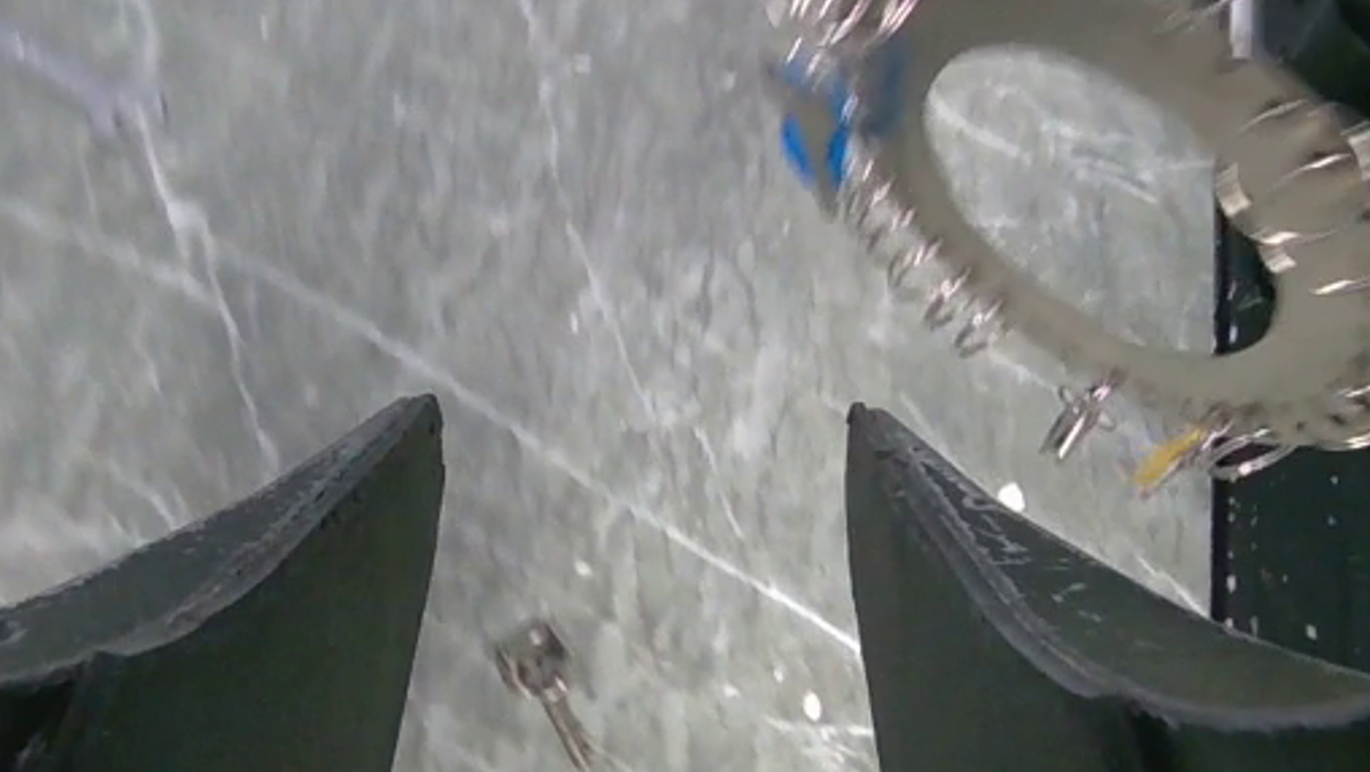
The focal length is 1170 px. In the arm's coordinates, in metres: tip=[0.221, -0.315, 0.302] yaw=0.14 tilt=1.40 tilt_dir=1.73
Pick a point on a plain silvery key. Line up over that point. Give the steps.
Plain silvery key: at (529, 654)
Where the gripper would land: (722, 741)
Gap right in the image ≈ -0.069 m
Gap up in the image ≈ 0.029 m
Image right, in the arm's axes = (cos(yaw), sin(yaw)) = (cos(0.14), sin(0.14)) = (0.990, 0.140)
Image up, in the arm's axes = (-sin(yaw), cos(yaw)) = (-0.140, 0.990)
Move = gap right · image right + gap up · image up = -0.069 · (0.990, 0.140) + 0.029 · (-0.140, 0.990) = (-0.072, 0.019) m
New position = tip + move = (0.221, -0.315) + (-0.072, 0.019) = (0.149, -0.296) m
Distance to move = √((-0.072)² + 0.019²) = 0.074 m
Lined up before moving (within 0.02 m)? 0.074 ≥ 0.02, so no
